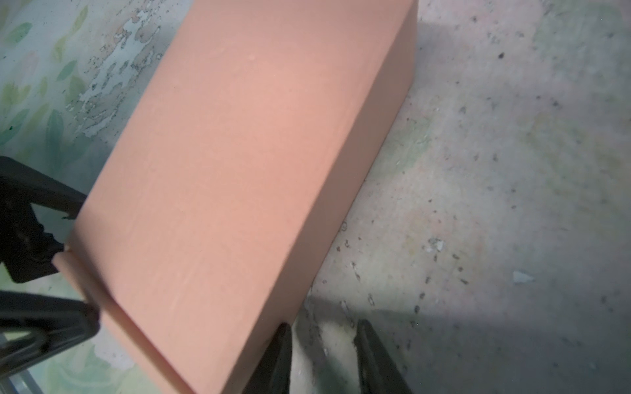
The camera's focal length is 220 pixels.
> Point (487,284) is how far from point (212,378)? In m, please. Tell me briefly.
0.105m or so.
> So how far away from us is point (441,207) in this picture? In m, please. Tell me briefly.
About 0.099m.
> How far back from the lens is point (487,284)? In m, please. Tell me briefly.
0.089m from the camera.
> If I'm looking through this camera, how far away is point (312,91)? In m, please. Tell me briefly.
About 0.083m.
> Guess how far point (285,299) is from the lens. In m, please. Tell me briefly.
Depth: 0.085m.
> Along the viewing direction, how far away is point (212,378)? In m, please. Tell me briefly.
The camera is 0.070m from point (212,378).
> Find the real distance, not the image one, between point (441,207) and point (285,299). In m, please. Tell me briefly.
Best guess: 0.076m.
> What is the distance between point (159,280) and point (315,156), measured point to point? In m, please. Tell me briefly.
~0.074m
